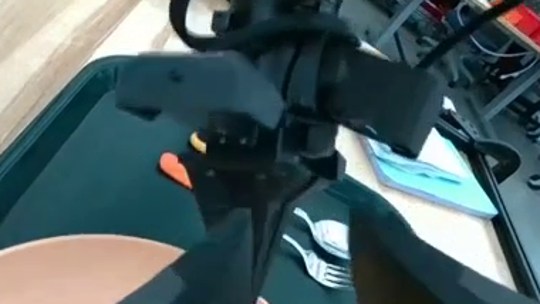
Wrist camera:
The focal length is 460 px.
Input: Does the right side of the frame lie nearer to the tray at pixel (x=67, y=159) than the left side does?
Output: No
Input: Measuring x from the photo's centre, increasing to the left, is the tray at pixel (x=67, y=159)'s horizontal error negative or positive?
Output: Positive
